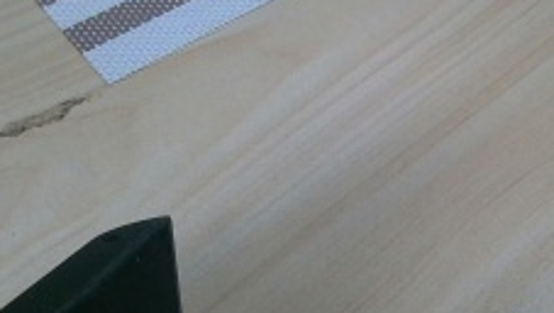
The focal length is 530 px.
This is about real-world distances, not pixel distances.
Can you estimate how far the spot at pixel (59, 187) is from the spot at pixel (272, 292)?
Answer:
~64 mm
Which one's further back, the spot at pixel (428, 279) or the spot at pixel (401, 64)?
Answer:
The spot at pixel (401, 64)
dist the spot at pixel (401, 64) to the spot at pixel (81, 33)?
Answer:
~101 mm
Measure the spot at pixel (428, 279) to the spot at pixel (71, 128), straight line.
Answer:
~108 mm
Depth to the spot at pixel (59, 187), please.
Answer:
~152 mm
Let me know the depth of the spot at pixel (272, 292).
Answer:
~135 mm
depth from camera for the spot at pixel (245, 238)
Answer:
~143 mm
